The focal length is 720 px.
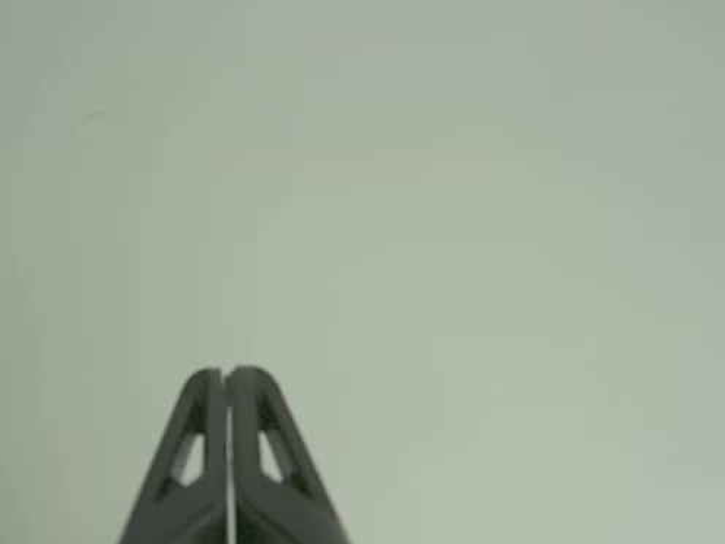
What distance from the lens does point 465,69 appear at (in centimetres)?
64.0

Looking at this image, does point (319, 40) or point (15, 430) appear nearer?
point (319, 40)

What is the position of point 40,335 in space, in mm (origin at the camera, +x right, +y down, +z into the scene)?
(-326, 63, 681)

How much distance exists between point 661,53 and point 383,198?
9.89 inches

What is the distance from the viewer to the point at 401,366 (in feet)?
2.507

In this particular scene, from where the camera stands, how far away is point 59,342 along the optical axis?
2.256 feet

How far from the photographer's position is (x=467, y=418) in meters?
0.807

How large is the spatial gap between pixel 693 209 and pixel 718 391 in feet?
0.730

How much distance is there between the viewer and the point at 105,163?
2.024ft

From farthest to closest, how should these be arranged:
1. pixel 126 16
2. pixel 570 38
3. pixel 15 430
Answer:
pixel 15 430, pixel 570 38, pixel 126 16

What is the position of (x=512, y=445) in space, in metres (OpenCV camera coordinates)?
(0.165, 0.195, 0.833)

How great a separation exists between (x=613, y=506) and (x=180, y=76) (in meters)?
0.696

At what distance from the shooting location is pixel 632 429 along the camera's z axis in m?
0.844

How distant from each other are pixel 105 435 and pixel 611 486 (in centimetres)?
58.6

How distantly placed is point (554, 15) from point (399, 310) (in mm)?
289

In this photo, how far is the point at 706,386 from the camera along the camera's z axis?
0.830 metres

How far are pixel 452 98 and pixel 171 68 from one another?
239mm

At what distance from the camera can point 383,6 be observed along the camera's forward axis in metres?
0.605

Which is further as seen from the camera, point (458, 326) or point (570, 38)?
point (458, 326)

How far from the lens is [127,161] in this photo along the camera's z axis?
2.031 ft

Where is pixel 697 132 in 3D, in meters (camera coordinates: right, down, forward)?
(0.287, -0.120, 0.700)

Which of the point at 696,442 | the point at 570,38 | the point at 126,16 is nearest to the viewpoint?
the point at 126,16

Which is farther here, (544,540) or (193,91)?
(544,540)
